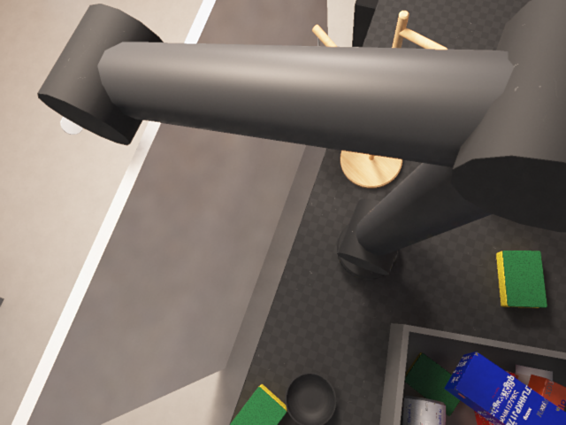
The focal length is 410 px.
**Question:** Please report the distance between the lens and the spot at <26, 272>.
**Answer:** Approximately 1.839 m.

**Question:** Could you estimate how far the sponge at <521, 279> is from the camera?
**Answer:** Its depth is about 0.833 m.

**Question:** Let me know the depth of the bowl at <310, 399>.
**Answer:** About 0.856 m.

**Question:** how far between the sponge at <521, 279> and the bowl at <310, 399>
**Answer:** Around 0.494 m, point to point.

**Question:** The spot at <31, 351> is how far from the camera?
**Answer:** Around 1.748 m.

**Question:** Need depth of the spot at <393, 403> from the camera.
**Answer:** The depth is 0.711 m.

**Question:** How far is the spot at <31, 351> to the spot at <386, 88>?
**Answer:** ~1.979 m

